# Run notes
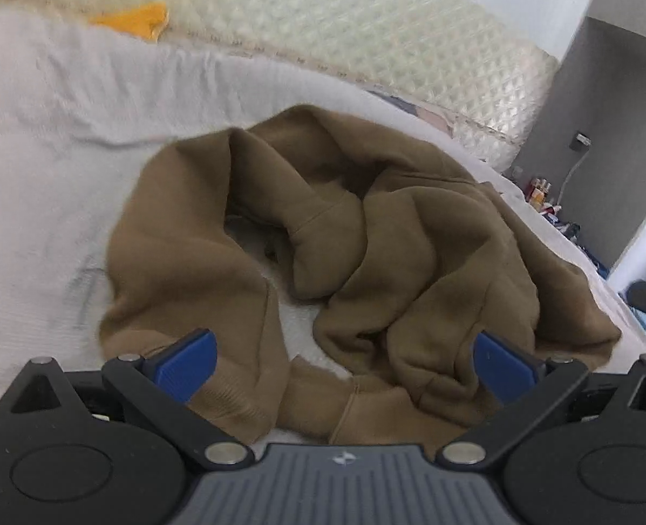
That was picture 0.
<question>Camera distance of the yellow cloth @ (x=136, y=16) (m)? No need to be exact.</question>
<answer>0.72 m.</answer>
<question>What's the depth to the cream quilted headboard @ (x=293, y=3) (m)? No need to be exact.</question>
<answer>0.88 m.</answer>
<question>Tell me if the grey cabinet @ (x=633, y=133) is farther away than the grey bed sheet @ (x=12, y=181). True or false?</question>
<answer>True.</answer>
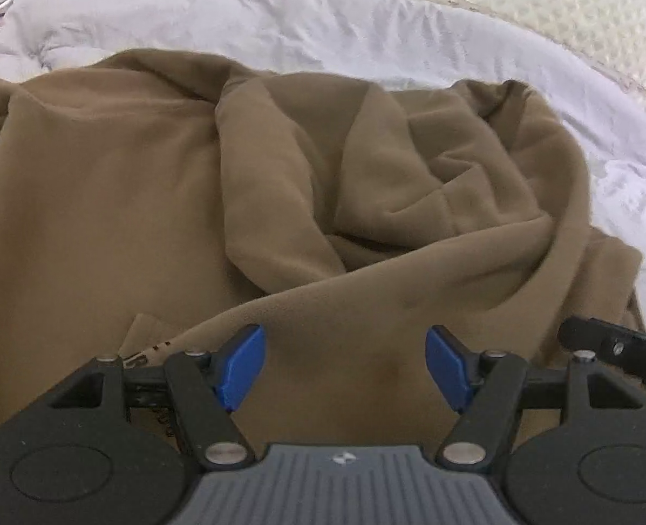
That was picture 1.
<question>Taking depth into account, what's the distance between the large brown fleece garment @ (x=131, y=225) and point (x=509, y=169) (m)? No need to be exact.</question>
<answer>0.28 m.</answer>
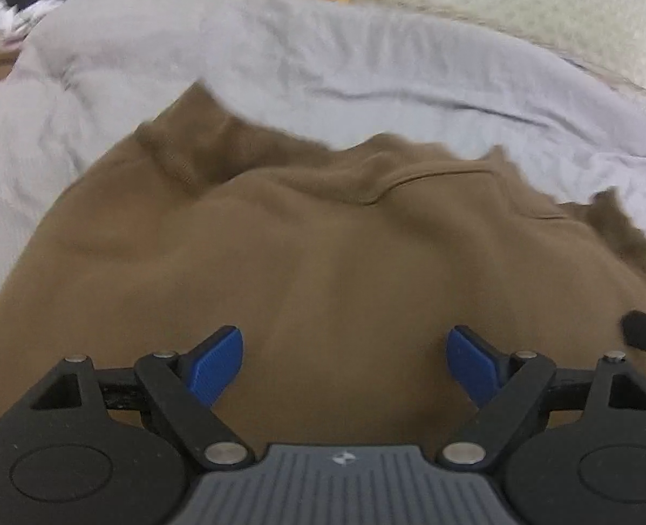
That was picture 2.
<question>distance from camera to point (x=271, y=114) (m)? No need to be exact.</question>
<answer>0.56 m.</answer>
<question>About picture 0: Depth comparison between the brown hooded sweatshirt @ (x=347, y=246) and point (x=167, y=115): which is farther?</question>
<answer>Point (x=167, y=115).</answer>
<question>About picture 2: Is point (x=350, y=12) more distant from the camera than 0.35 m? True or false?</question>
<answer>True.</answer>
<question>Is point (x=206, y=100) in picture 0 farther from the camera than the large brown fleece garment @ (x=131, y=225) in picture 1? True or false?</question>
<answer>True.</answer>
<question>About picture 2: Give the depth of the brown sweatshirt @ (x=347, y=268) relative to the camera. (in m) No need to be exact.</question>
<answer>0.21 m.</answer>
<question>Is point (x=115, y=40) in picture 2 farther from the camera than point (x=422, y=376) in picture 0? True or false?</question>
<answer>True.</answer>
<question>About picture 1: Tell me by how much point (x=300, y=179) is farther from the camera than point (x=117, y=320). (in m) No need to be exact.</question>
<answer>0.04 m.</answer>
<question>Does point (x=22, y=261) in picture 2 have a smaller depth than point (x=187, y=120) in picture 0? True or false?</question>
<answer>True.</answer>
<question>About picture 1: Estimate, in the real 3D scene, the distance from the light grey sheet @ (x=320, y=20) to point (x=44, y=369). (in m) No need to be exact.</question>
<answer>0.64 m.</answer>
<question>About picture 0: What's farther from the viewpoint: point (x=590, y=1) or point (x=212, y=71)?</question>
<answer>Point (x=590, y=1).</answer>
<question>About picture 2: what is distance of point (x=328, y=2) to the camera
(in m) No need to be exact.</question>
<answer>0.69 m.</answer>
